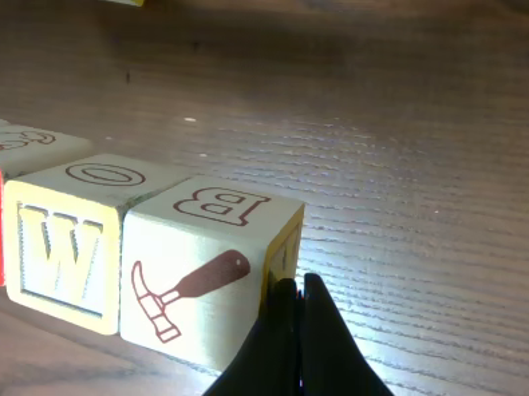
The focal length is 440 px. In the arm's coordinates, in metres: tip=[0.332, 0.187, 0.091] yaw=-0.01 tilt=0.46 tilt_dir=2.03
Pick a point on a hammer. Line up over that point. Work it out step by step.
Hammer: pixel (227, 268)
Where the gripper would land: (336, 227)
Gap right in the picture ≈ -0.009 m
Gap up in the picture ≈ 0.013 m (measured in the arm's xy plane; from this camera angle, the point appears below the landing spot)
Picture right, in the arm's axes = (cos(yaw), sin(yaw)) = (cos(-0.01), sin(-0.01)) = (1.000, -0.010)
Picture up, in the arm's axes = (-sin(yaw), cos(yaw)) = (0.010, 1.000)
Move = gap right × picture right + gap up × picture up = -0.009 × (1.000, -0.010) + 0.013 × (0.010, 1.000) = (-0.009, 0.013) m
Target = tip + move = (0.332, 0.187) + (-0.009, 0.013) = (0.323, 0.200) m
Length of the move = √((-0.009)² + 0.013²) = 0.016 m
Lined up to begin with (within 0.02 m)? 0.016 < 0.02, so yes
